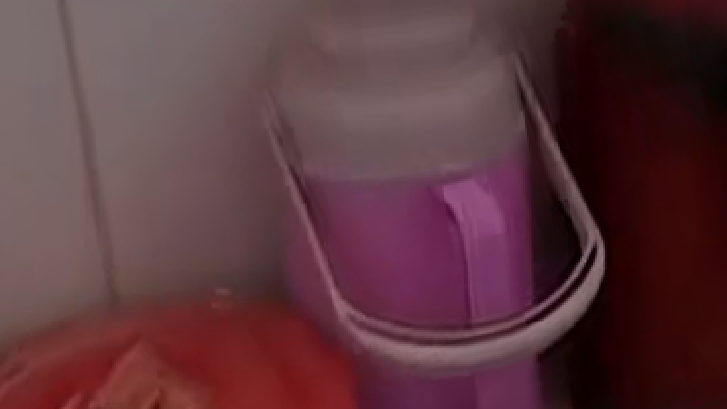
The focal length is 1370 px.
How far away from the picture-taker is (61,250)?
1166mm

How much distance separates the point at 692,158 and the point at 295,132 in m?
0.282

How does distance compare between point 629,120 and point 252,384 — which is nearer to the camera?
point 252,384

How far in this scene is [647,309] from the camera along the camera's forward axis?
3.101 feet

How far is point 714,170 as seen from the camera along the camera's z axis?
35.77 inches

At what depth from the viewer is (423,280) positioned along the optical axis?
2.850ft

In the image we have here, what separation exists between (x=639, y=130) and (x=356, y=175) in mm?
193

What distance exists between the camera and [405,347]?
30.01 inches

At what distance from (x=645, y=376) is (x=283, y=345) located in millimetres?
303

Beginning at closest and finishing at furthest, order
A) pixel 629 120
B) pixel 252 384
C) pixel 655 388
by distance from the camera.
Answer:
pixel 252 384 → pixel 629 120 → pixel 655 388

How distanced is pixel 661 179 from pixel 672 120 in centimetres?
4.3

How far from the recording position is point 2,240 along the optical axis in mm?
1173

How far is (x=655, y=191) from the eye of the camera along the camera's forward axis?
2.942 ft

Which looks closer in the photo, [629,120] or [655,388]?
[629,120]

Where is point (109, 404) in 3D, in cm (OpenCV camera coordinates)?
(-13.4, 10.6, 75.5)

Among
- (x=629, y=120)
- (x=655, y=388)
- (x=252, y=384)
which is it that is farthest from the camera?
(x=655, y=388)

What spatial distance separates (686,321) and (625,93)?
19.9cm

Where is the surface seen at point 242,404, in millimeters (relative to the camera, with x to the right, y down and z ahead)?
(-64, 106, 748)

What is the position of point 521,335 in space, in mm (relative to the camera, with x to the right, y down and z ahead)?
(88, 73, 764)

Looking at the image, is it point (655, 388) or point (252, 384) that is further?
point (655, 388)

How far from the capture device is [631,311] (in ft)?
3.086

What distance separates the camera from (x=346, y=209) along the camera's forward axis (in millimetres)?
839

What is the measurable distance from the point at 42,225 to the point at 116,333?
1.161ft
